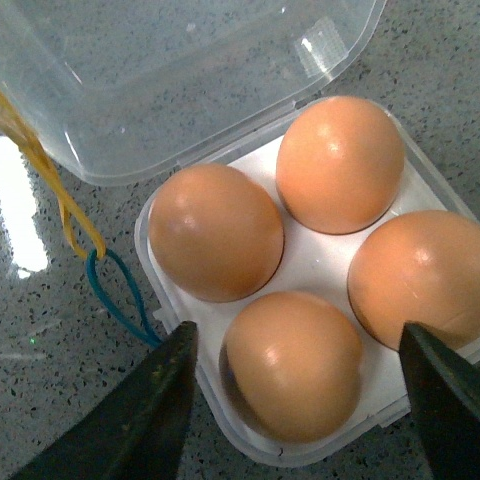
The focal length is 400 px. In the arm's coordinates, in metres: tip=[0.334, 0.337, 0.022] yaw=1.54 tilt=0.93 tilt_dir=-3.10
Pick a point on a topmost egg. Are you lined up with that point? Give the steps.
Topmost egg: pixel (341, 155)
Where the gripper would land if it went straight down: (292, 336)
Gap right in the picture: about 0.015 m
Gap up in the picture: about 0.050 m
Picture right, in the arm's axes = (cos(yaw), sin(yaw)) = (cos(1.54), sin(1.54)) = (0.031, 1.000)
Picture up, in the arm's axes = (-sin(yaw), cos(yaw)) = (-1.000, 0.031)
Move = gap right * picture right + gap up * picture up = 0.015 * (0.031, 1.000) + 0.050 * (-1.000, 0.031) = (-0.050, 0.017) m
Target = tip + move = (0.334, 0.337) + (-0.050, 0.017) = (0.284, 0.354) m
Distance to move = sqrt((-0.050)^2 + 0.017^2) = 0.053 m
Lined up (within 0.02 m)? 0.053 >= 0.02, so no
